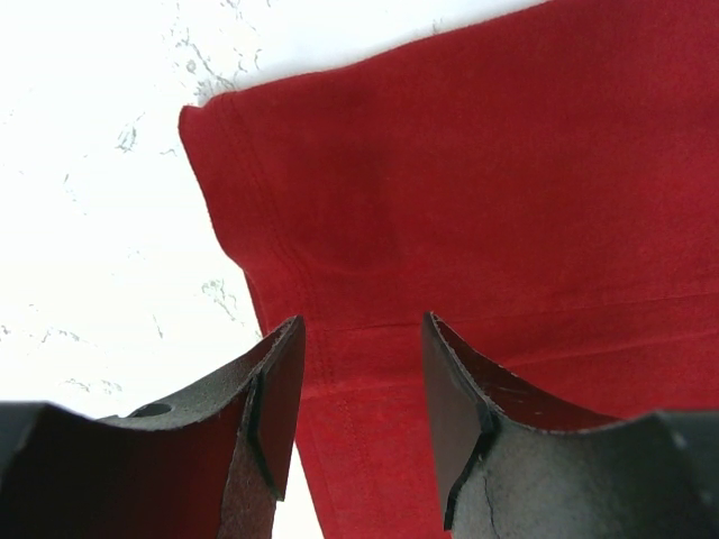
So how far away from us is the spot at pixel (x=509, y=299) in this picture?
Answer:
Roughly 177 mm.
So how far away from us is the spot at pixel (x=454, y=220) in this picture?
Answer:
Roughly 173 mm.
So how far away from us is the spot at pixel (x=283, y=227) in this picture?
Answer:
Roughly 185 mm.
